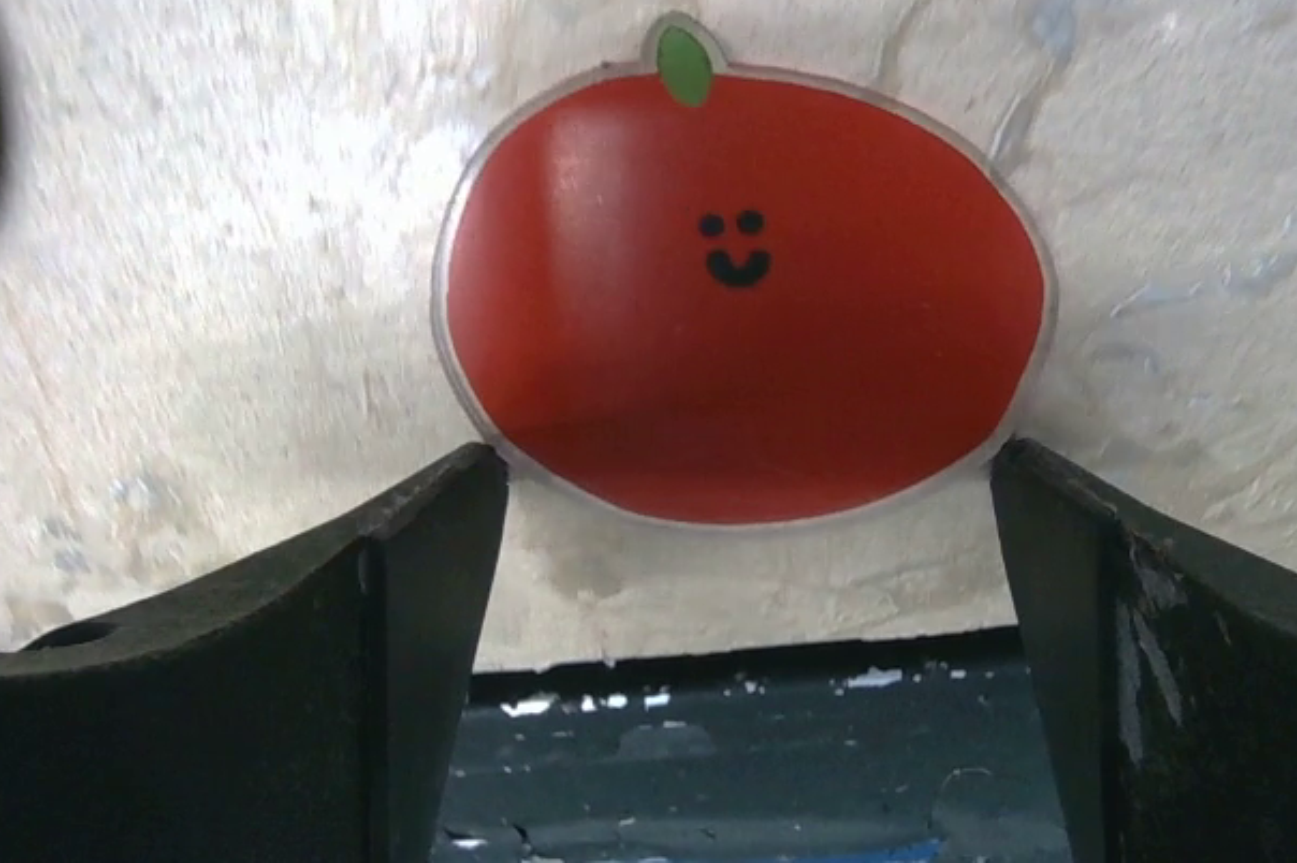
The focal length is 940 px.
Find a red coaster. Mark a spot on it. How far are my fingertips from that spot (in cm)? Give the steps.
Where the fingertips would meet: pixel (748, 458), depth ~ 15.0 cm
Red coaster: pixel (741, 308), depth ~ 13.3 cm
Ahead = object depth - fingertip depth = 13.3 - 15.0 = -1.7 cm
Right of the fingertips ~ -0.1 cm
Down from the fingertips ~ -2.3 cm
Total distance = sqrt(ahead**2 + right**2 + down**2) = sqrt((-1.7)**2 + (-0.1)**2 + (-2.3)**2) = 2.9 cm
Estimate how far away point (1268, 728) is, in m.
0.070
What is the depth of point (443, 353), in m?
0.141
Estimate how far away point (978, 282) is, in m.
0.132
